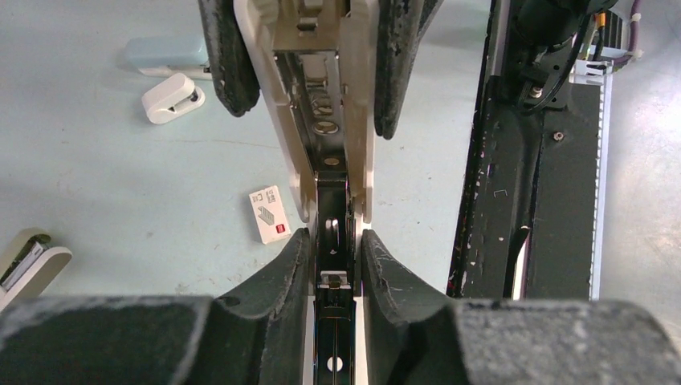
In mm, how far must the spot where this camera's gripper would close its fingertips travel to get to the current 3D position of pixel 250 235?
241

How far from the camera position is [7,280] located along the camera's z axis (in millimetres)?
351

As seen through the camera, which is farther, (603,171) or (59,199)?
(59,199)

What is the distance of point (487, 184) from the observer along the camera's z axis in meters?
0.364

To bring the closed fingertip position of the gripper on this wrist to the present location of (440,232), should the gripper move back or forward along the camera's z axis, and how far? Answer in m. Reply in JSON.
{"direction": "forward", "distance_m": 0.209}

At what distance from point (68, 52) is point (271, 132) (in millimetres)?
298

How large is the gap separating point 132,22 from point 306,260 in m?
0.496

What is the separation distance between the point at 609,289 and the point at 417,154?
23.0 cm

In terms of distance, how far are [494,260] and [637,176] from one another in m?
0.180

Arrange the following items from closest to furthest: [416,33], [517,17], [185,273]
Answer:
[416,33], [185,273], [517,17]

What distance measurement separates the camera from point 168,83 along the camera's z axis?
376mm

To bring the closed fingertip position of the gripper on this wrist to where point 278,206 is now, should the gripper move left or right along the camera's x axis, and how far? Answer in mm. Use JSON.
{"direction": "left", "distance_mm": 64}

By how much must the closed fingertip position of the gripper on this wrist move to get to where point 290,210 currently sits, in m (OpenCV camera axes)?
(-0.054, 0.001, 0.223)

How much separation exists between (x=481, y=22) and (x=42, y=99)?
0.549 m

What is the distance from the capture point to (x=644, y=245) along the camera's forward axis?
343mm

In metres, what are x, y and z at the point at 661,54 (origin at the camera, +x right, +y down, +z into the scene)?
(0.363, -0.158, 0.391)

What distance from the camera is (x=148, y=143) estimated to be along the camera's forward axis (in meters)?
0.402

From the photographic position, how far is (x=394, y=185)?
37.3 centimetres

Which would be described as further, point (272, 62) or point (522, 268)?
point (522, 268)

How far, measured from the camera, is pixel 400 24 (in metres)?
0.066

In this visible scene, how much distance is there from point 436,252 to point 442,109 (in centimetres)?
16.1

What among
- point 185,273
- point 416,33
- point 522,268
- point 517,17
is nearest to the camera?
point 416,33

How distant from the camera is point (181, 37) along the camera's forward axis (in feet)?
1.239

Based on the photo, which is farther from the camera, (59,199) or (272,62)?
(59,199)

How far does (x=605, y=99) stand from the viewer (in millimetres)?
377

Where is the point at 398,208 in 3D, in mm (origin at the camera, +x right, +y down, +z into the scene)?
(59, 17, 366)

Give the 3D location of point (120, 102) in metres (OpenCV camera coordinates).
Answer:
(-0.272, -0.111, 0.418)
